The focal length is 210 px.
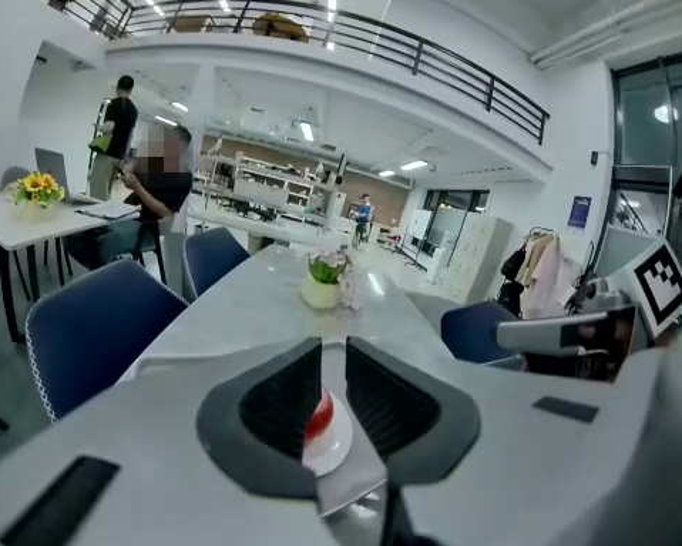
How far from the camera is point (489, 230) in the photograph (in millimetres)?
3436

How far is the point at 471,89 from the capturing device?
2.217 meters

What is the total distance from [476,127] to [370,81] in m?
1.621

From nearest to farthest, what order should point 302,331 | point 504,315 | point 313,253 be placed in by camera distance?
1. point 302,331
2. point 313,253
3. point 504,315

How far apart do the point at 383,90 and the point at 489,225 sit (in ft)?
9.694

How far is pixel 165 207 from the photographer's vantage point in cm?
113.9

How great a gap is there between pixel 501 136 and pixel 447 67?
4.251 feet

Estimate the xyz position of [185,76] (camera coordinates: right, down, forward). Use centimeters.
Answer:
(-238.8, -288.0, 197.3)

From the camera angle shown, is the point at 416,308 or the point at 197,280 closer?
the point at 197,280

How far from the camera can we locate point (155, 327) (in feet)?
1.275

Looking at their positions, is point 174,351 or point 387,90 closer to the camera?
point 174,351

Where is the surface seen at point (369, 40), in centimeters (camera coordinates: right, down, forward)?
(41.2, -302.6, 184.9)

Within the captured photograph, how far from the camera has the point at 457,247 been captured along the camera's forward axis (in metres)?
4.202

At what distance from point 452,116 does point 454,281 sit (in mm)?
3042

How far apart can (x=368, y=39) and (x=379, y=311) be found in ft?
11.220

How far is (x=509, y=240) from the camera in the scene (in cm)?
338.7

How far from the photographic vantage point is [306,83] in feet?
6.542

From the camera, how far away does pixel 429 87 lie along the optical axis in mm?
2000

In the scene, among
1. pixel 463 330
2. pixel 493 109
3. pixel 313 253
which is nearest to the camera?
pixel 313 253

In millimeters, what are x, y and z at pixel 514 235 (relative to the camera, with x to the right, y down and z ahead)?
(3148, -560, 3271)

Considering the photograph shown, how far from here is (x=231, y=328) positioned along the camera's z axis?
0.423m

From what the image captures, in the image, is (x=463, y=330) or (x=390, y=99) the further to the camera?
(x=390, y=99)

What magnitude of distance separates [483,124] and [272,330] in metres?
3.530
